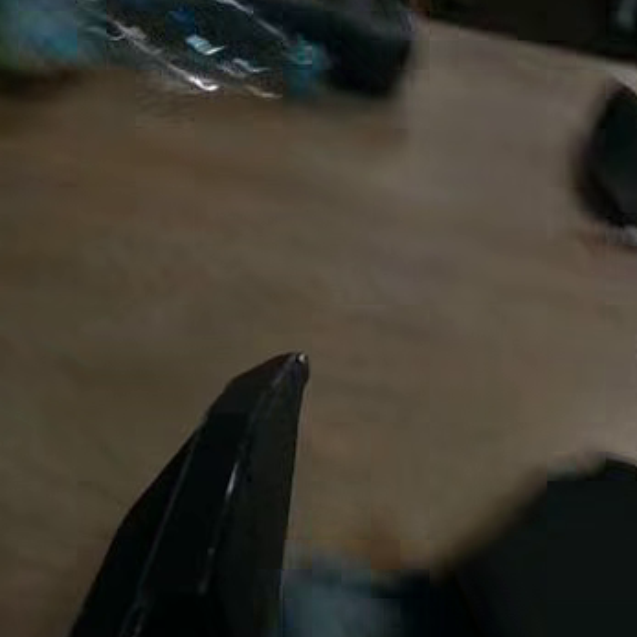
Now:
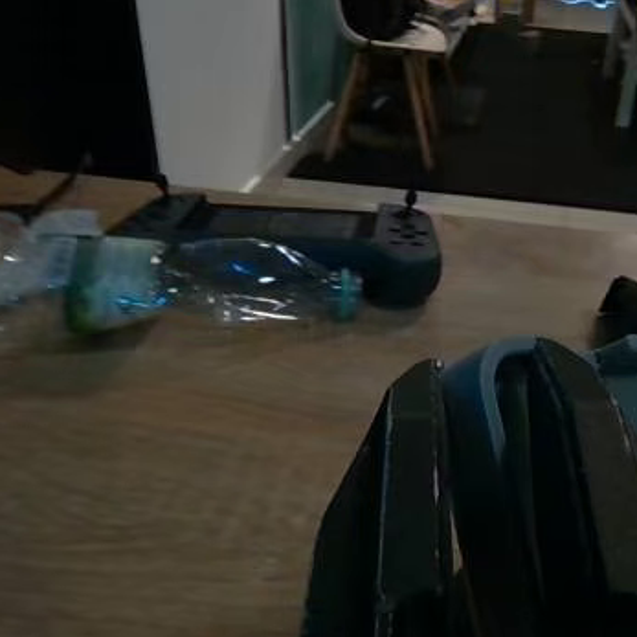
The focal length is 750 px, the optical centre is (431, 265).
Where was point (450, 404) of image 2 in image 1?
on the gripper
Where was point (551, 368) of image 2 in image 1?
on the gripper
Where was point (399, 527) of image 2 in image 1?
on the gripper
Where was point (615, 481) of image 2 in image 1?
on the gripper
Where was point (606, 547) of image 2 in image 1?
on the gripper
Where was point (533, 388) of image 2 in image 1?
on the gripper
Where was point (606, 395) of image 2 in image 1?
on the gripper
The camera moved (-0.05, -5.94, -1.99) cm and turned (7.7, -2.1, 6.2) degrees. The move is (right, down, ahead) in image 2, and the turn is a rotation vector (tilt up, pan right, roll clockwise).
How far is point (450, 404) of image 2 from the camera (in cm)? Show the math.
In image 1: it moves with the camera, so can't triangulate
Depth ≈ 9.8 cm
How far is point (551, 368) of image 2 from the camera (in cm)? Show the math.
In image 1: it moves with the camera, so can't triangulate
Depth ≈ 9.5 cm
